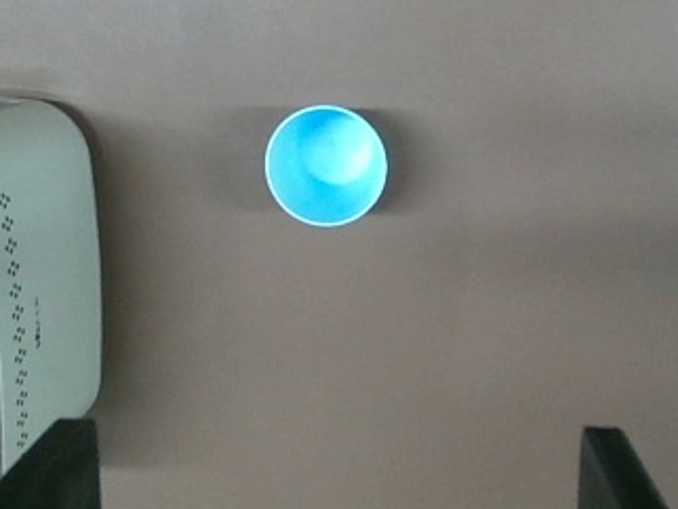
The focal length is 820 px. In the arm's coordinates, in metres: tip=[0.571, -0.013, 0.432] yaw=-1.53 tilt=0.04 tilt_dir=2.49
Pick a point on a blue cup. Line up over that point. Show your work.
Blue cup: at (327, 154)
Spot straight below the gripper: (395, 174)
Error right in the picture ≈ -0.048 m
Error up in the picture ≈ 0.018 m
Picture right, in the arm's axes = (cos(yaw), sin(yaw)) = (cos(-1.53), sin(-1.53)) = (0.041, -0.999)
Picture up, in the arm's axes = (-sin(yaw), cos(yaw)) = (0.999, 0.041)
Move = error right × picture right + error up × picture up = -0.048 × (0.041, -0.999) + 0.018 × (0.999, 0.041) = (0.016, 0.049) m
New position = tip + move = (0.571, -0.013) + (0.016, 0.049) = (0.587, 0.036) m
Distance to move = √(0.016² + 0.049²) = 0.052 m
Lined up already (within 0.02 m)? 0.052 ≥ 0.02, so no
